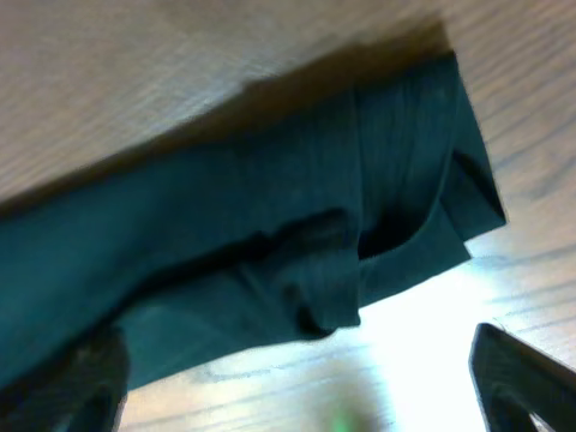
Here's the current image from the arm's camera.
Quick check: fingertips to the dark navy garment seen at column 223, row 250, along the approach axis, how far? In metres, please. A rough figure will do. 0.09 m.
Which direction and how far sideways to align the fingertips with the dark navy garment? In metres, please. A rough figure will do. Left by 0.04 m.
